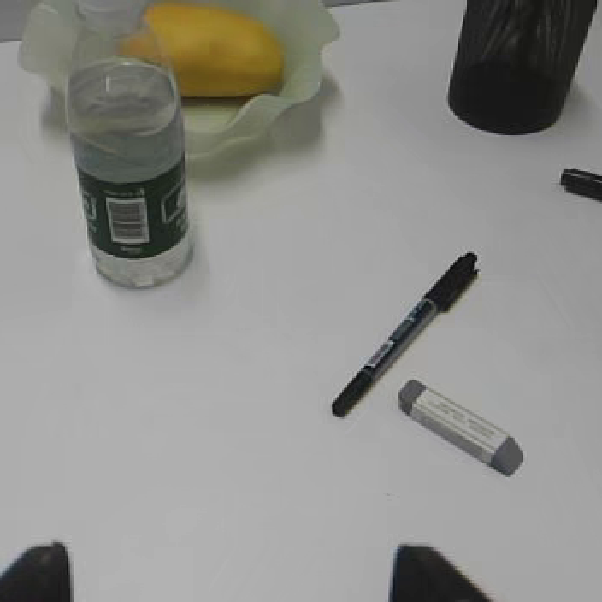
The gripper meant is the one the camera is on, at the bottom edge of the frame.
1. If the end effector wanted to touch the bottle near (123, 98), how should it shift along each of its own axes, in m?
0.046 m to the left, 0.052 m up and 0.326 m forward.
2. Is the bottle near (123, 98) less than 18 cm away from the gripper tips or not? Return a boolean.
False
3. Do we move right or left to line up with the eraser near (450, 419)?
Right.
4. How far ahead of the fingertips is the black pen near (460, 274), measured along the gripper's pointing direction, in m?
0.367 m.
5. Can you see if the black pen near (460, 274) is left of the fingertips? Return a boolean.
False
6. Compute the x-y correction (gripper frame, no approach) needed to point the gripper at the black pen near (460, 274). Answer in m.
0.138 m to the right and 0.044 m down.
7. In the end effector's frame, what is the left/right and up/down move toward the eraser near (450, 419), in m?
0.114 m to the right and 0.095 m down.
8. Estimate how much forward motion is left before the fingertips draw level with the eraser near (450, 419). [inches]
10.9 in.
